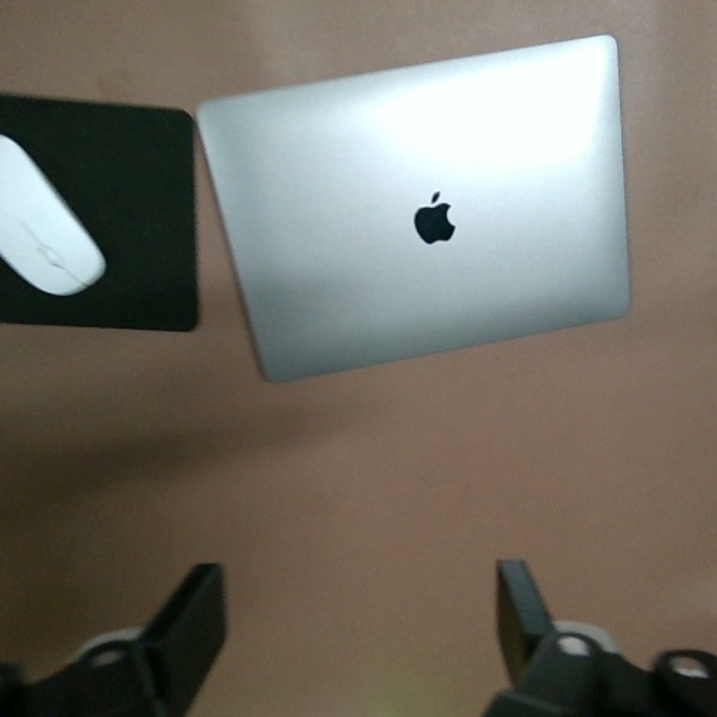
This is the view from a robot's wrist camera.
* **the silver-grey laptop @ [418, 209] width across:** 8.2 inches.
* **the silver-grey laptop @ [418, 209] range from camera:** 17.1 inches.
